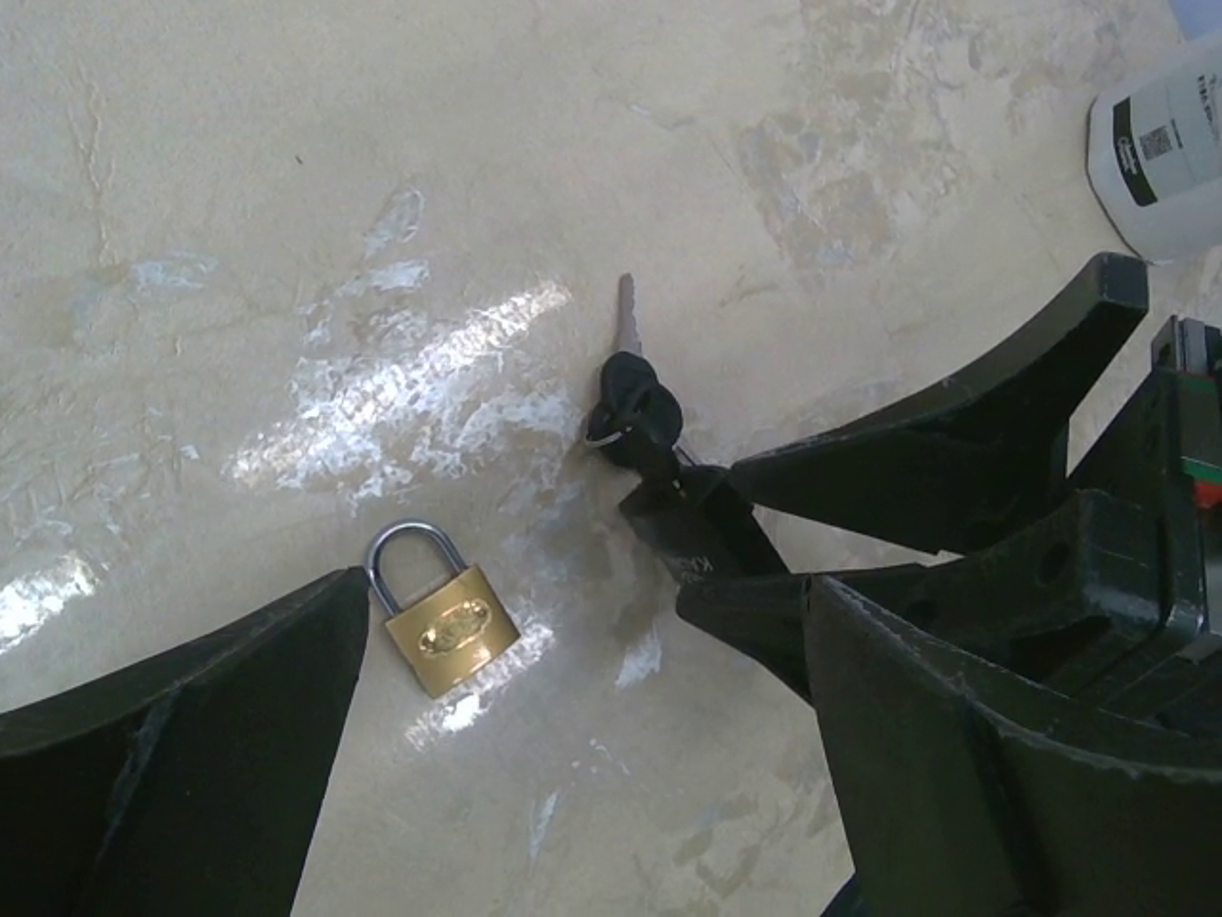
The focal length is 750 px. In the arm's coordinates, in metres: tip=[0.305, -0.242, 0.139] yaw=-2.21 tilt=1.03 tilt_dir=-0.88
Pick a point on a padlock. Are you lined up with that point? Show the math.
Padlock: at (447, 635)
Where the gripper would land, going straight down: (467, 581)
Error right in the picture ≈ -0.006 m
Error up in the picture ≈ -0.017 m
Picture right, in the arm's axes = (cos(yaw), sin(yaw)) = (cos(-2.21), sin(-2.21)) = (-0.597, -0.803)
Picture up, in the arm's axes = (-sin(yaw), cos(yaw)) = (0.803, -0.597)
Move = error right × picture right + error up × picture up = -0.006 × (-0.597, -0.803) + (-0.017) × (0.803, -0.597) = (-0.010, 0.015) m
New position = tip + move = (0.305, -0.242) + (-0.010, 0.015) = (0.295, -0.227) m
Length of the move = √((-0.010)² + 0.015²) = 0.018 m
Lined up (within 0.02 m)? 0.018 < 0.02, so yes
